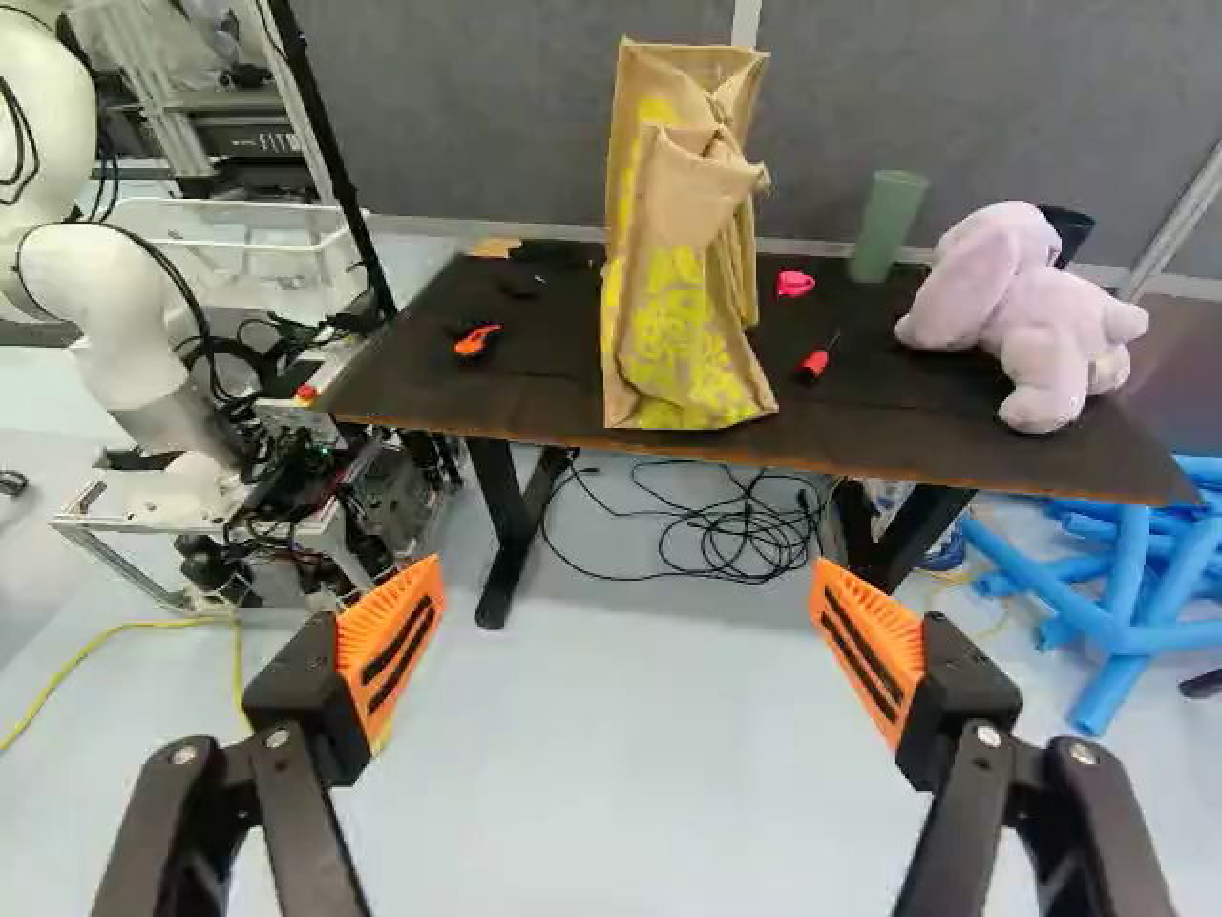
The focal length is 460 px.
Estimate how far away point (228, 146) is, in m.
2.681
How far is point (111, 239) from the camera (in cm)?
53.9
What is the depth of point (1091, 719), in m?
0.889
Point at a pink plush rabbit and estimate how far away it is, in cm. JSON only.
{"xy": [1024, 318], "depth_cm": 56.0}
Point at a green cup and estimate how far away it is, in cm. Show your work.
Location: (888, 224)
Endpoints: (862, 220), (907, 234)
Apparent size = sqrt((907 - 862)^2 + (234 - 220)^2) = 47 px
Real size: about 8.4 cm
Distance from the camera = focal length * real size / apparent size = 460 * 8.4 / 47 = 82.2 cm
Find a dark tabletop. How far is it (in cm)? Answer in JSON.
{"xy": [468, 390], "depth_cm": 61.2}
